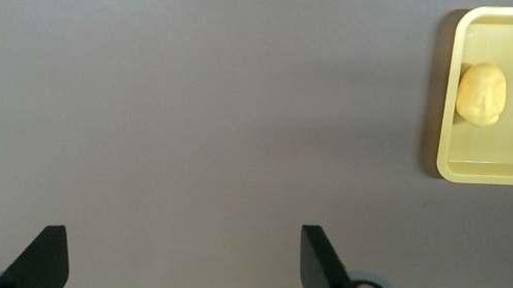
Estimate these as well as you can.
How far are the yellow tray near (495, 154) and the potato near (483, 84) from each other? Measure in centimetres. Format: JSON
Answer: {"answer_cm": 14}
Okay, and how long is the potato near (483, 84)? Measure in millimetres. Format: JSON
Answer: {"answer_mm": 90}
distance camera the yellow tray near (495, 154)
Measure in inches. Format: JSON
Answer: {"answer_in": 24}
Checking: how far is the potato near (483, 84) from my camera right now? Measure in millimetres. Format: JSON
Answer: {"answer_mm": 548}
